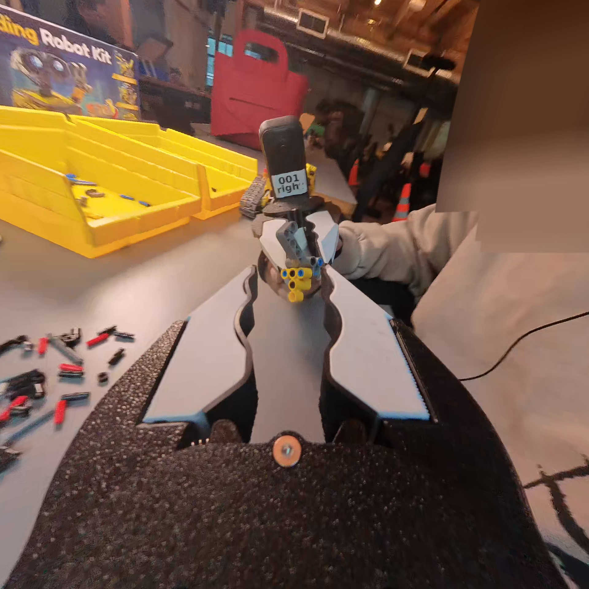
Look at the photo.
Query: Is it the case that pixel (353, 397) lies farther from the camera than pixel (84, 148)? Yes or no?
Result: no
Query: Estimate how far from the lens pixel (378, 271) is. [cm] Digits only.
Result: 39.6
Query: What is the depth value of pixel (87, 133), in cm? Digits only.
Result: 43.9
